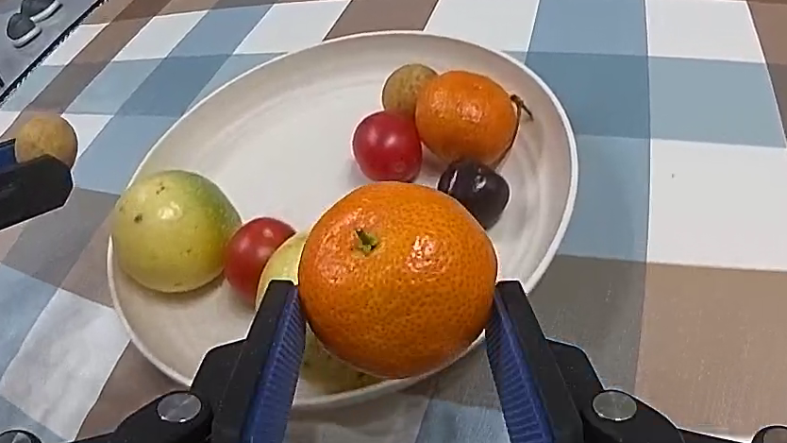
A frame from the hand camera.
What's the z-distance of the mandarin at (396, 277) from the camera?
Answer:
approximately 11.8 cm
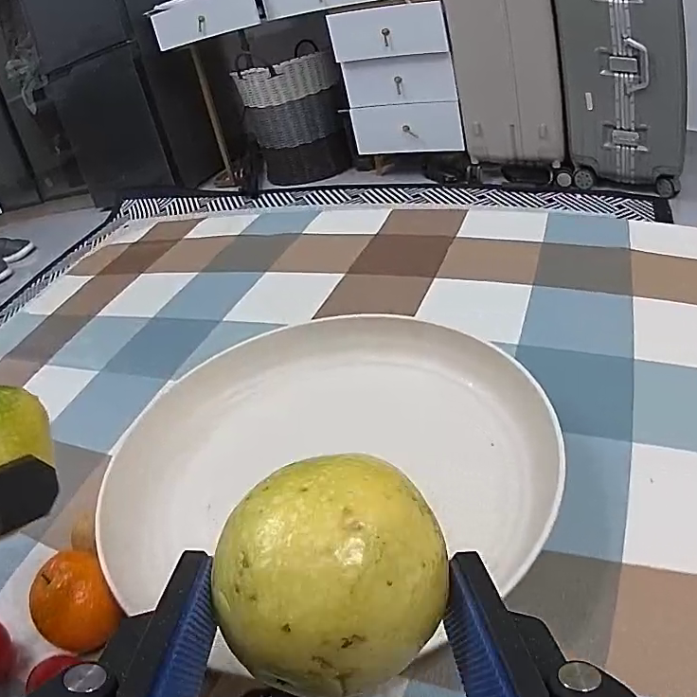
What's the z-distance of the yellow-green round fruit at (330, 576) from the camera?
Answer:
approximately 10.2 cm
